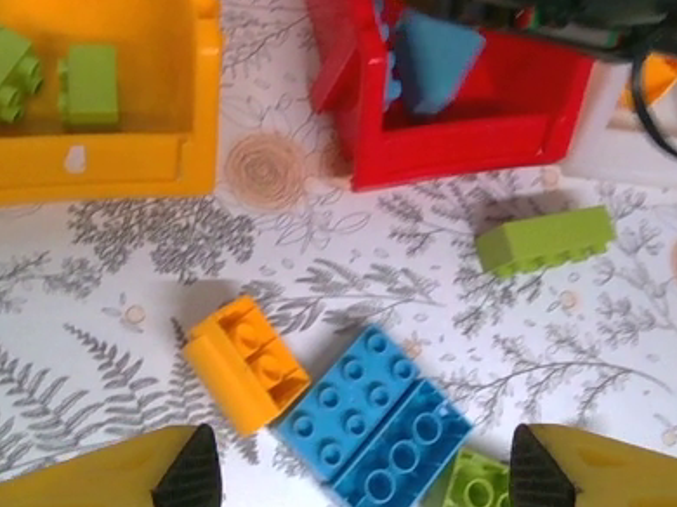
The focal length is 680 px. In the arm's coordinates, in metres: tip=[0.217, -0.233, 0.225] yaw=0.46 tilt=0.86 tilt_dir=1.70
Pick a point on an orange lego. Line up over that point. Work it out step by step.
Orange lego: at (247, 362)
Going straight down, the gripper lands at: (188, 458)
Error right in the picture ≈ 0.019 m
Error up in the picture ≈ 0.038 m
Picture right, in the arm's axes = (cos(yaw), sin(yaw)) = (cos(0.46), sin(0.46)) = (0.896, 0.444)
Picture up, in the arm's axes = (-sin(yaw), cos(yaw)) = (-0.444, 0.896)
Move = error right × picture right + error up × picture up = 0.019 × (0.896, 0.444) + 0.038 × (-0.444, 0.896) = (0.000, 0.042) m
Goal = tip + move = (0.217, -0.233) + (0.000, 0.042) = (0.217, -0.191) m
Distance to move = √(0.000² + 0.042²) = 0.042 m
Already lined up (within 0.02 m)? 0.042 ≥ 0.02, so no
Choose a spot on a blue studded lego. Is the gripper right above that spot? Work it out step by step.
Blue studded lego: at (374, 426)
Going straight down, the gripper lands at: (188, 458)
Error right in the picture ≈ 0.074 m
Error up in the picture ≈ 0.012 m
Picture right, in the arm's axes = (cos(yaw), sin(yaw)) = (cos(0.46), sin(0.46)) = (0.896, 0.444)
Picture up, in the arm's axes = (-sin(yaw), cos(yaw)) = (-0.444, 0.896)
Move = error right × picture right + error up × picture up = 0.074 × (0.896, 0.444) + 0.012 × (-0.444, 0.896) = (0.061, 0.044) m
Goal = tip + move = (0.217, -0.233) + (0.061, 0.044) = (0.278, -0.189) m
Distance to move = √(0.061² + 0.044²) = 0.075 m
Lined up (within 0.02 m)? 0.075 ≥ 0.02, so no
